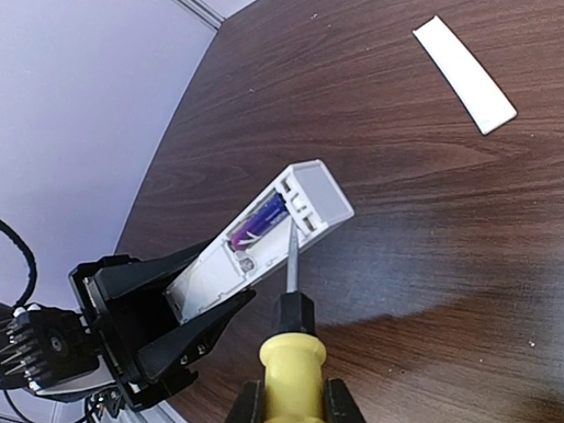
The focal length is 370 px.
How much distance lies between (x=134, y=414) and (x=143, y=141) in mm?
524

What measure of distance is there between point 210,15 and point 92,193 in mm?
503

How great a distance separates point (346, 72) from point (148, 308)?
295 mm

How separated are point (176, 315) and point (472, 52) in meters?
0.304

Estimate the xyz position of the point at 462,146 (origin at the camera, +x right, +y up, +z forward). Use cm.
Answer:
(12.7, 4.5, 23.8)

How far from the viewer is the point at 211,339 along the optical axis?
22.8 cm

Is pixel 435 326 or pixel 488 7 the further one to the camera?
pixel 488 7

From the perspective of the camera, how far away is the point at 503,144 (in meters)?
0.216

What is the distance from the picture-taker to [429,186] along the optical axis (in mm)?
246

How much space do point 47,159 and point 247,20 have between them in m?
0.467

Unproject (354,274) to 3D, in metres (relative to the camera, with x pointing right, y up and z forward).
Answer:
(0.052, -0.046, 0.263)

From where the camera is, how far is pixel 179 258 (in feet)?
0.669

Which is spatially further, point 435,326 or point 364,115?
point 364,115

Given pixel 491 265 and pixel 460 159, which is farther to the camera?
pixel 460 159

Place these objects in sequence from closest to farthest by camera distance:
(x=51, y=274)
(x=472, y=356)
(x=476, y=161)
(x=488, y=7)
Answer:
(x=472, y=356) < (x=476, y=161) < (x=488, y=7) < (x=51, y=274)

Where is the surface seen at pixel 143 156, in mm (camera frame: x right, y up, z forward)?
(-283, 111, 718)

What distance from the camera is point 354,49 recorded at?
37.4cm

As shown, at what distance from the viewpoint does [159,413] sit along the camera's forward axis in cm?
35.3

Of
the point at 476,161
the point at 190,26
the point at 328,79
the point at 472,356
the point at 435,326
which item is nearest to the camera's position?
the point at 472,356

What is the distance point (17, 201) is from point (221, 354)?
1.616 feet

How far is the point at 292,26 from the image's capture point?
507 millimetres

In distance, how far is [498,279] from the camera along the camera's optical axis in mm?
187

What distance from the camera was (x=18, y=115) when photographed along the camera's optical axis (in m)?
0.547
